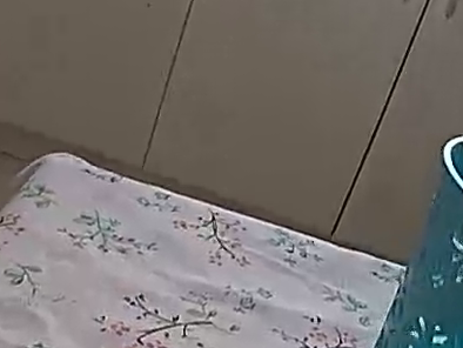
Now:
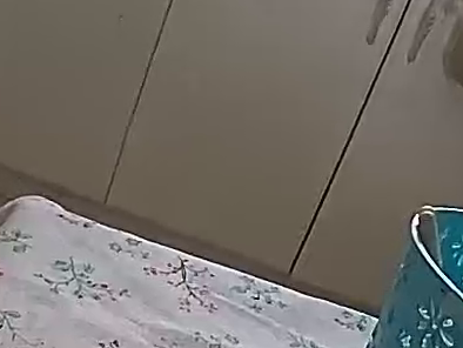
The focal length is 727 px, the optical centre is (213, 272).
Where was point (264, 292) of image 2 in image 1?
[299, 244]
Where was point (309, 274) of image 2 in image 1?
[351, 234]
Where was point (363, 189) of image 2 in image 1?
[404, 149]
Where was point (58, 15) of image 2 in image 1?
out of view
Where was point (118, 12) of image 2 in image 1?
out of view
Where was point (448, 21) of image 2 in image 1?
out of view
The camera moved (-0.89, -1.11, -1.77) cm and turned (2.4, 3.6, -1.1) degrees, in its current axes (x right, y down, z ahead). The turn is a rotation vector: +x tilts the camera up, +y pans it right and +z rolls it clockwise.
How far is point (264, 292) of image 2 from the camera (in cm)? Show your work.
Match in image 1: (299, 244)
Lens distortion: small
Without the rotation = (299, 244) rotated by (-2.4, -3.6, 1.1) degrees = (253, 276)
Disparity in y = 276 - 292 = -16 px
Pixels from centre = 276 - 272 = 4 px
Depth = (focal length · move down - pixels from centre · move ahead) / disparity = (727 · (-1.11) - 4 · (-1.77)) / (-16) = (-806.97 - (-7.08)) / (-16) = -799.89 / (-16) = 50.0 cm
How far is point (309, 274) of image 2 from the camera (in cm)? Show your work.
Match in image 1: (351, 234)
Lens distortion: small
Without the rotation = (351, 234) rotated by (-2.4, -3.6, 1.1) degrees = (304, 267)
Disparity in y = 267 - 274 = -7 px, too small to triangulate
Estimated depth ≈ 138.2 cm
